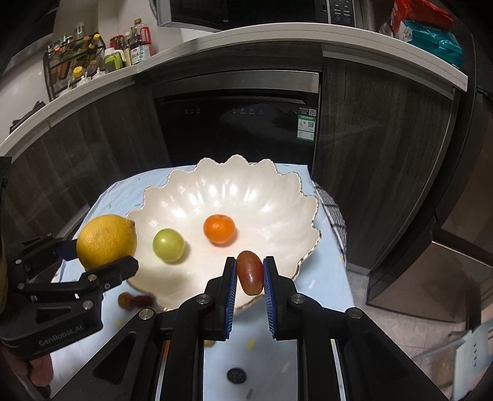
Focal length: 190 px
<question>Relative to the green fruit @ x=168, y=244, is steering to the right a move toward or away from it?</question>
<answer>away from</answer>
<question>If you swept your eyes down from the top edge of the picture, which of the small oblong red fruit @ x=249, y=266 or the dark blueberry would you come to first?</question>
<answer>the small oblong red fruit</answer>
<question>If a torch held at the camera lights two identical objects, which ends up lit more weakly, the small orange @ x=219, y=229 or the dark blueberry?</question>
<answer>the small orange</answer>
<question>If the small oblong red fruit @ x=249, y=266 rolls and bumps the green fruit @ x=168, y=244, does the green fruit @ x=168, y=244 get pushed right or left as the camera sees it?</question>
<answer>left</answer>
